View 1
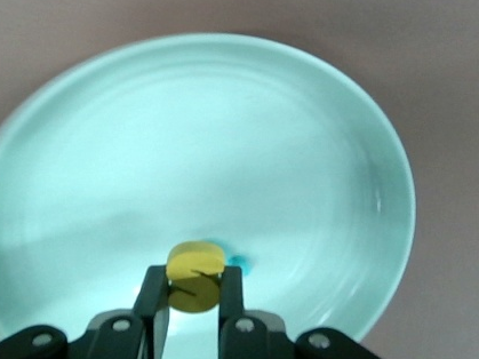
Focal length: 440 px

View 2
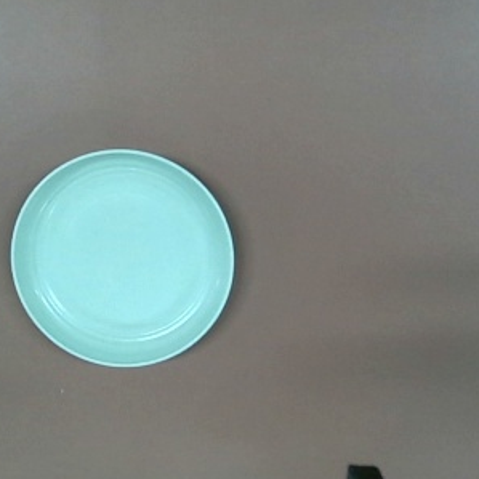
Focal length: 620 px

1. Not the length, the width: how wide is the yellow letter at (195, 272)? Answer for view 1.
1.9 cm
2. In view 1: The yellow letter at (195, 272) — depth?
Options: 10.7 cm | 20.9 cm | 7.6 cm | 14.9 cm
14.9 cm
